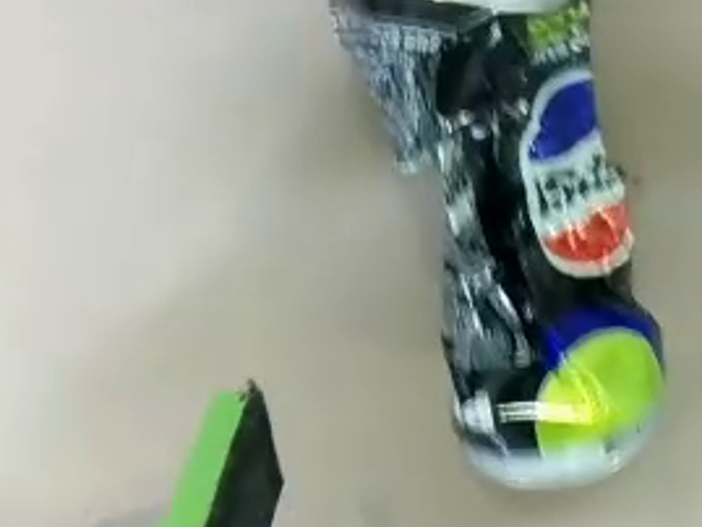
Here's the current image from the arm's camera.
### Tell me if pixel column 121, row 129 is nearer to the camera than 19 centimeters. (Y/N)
N

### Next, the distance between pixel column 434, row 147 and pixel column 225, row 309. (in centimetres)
9.9

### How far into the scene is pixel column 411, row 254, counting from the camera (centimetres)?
25.4

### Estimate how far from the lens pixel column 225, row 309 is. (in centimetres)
26.7

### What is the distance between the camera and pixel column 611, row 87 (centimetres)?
22.9

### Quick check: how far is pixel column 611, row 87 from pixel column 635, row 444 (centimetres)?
8.9

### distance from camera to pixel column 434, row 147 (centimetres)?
19.2

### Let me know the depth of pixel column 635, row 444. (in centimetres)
21.5

